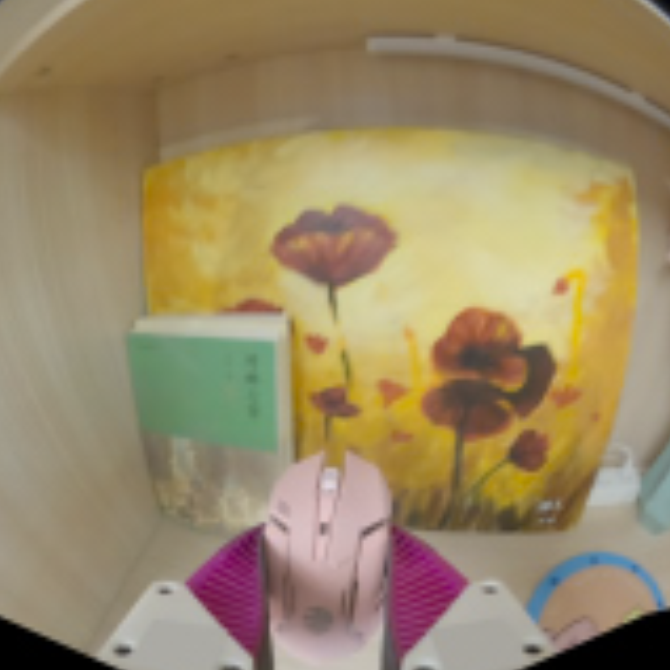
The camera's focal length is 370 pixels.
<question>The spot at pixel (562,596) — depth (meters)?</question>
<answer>Approximately 0.250 meters.</answer>
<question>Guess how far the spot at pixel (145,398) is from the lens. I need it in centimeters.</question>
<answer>The spot at pixel (145,398) sits about 34.5 centimeters away.</answer>
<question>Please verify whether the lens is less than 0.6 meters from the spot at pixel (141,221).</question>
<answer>yes</answer>
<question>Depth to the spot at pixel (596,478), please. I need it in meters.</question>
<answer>0.298 meters from the camera.</answer>
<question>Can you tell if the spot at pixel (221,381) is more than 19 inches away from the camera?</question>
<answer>no</answer>
